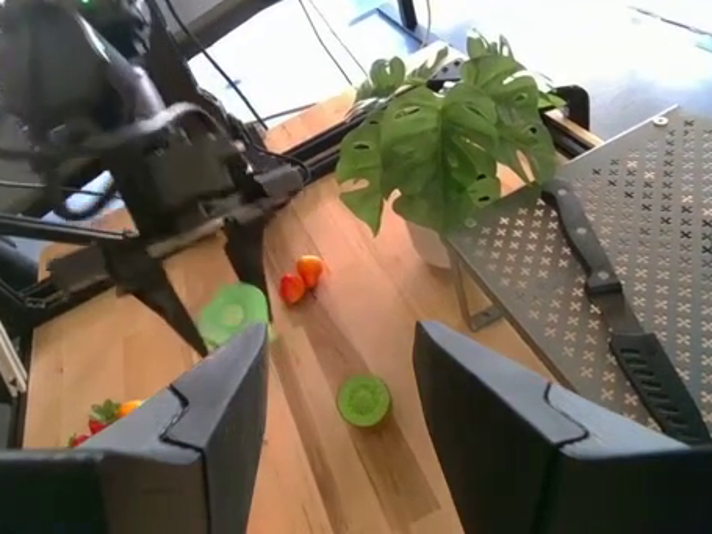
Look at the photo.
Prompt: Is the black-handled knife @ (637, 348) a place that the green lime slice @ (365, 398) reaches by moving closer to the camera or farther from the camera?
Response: closer

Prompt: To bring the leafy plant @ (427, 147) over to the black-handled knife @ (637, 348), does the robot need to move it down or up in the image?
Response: down

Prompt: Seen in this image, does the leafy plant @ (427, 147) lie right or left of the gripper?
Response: right

